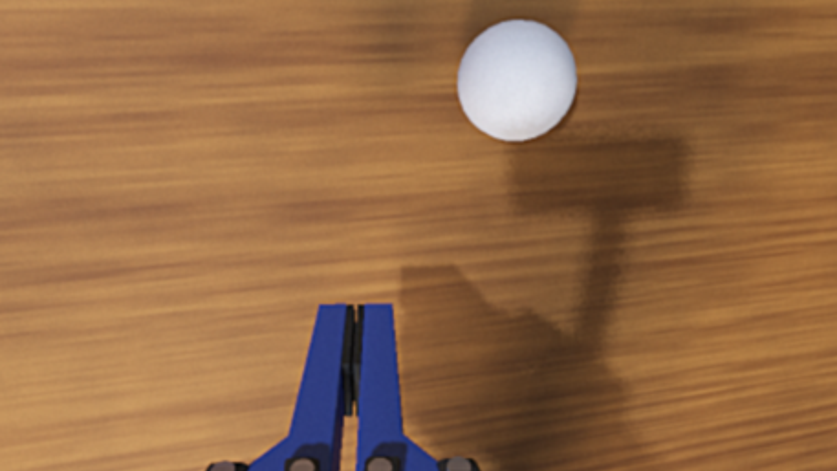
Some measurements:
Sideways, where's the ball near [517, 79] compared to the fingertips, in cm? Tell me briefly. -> It's 5.0 centimeters right.
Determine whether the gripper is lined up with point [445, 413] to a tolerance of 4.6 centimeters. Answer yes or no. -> no
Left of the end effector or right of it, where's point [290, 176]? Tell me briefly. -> Left, no doubt.
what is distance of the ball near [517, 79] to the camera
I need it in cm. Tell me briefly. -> 18.0 centimeters from the camera.
